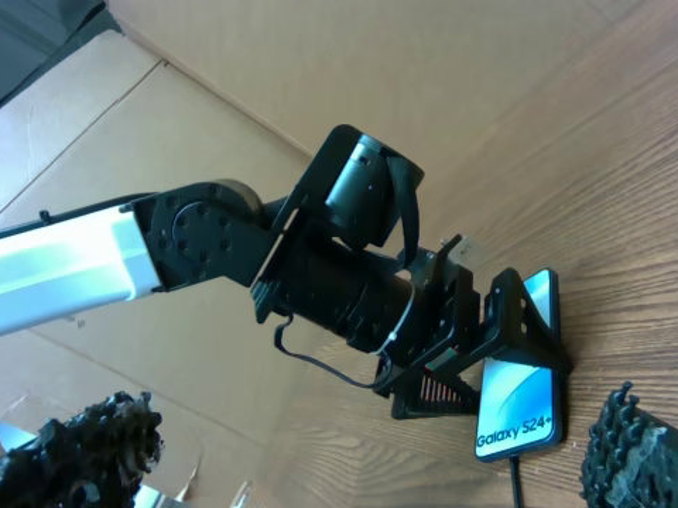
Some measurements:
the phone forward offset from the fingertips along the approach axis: 19 cm.
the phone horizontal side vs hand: Right.
